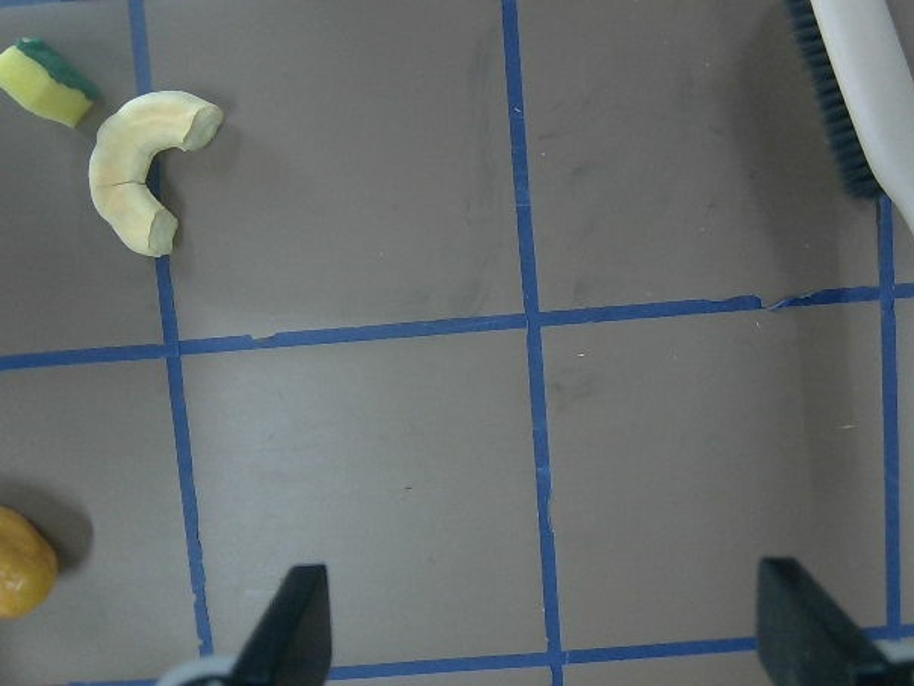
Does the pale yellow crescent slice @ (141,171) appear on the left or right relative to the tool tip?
Left
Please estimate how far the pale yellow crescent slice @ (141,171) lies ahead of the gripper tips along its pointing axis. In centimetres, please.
Roughly 30 centimetres
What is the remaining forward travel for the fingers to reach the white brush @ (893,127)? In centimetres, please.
Roughly 26 centimetres
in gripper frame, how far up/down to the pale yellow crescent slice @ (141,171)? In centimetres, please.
Up 13 centimetres
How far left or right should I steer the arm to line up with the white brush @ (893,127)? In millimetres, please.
Right 225 millimetres
